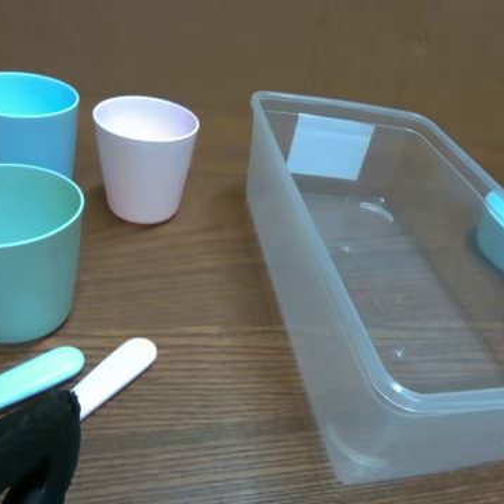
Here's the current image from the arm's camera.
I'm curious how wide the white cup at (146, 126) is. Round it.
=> 6 cm
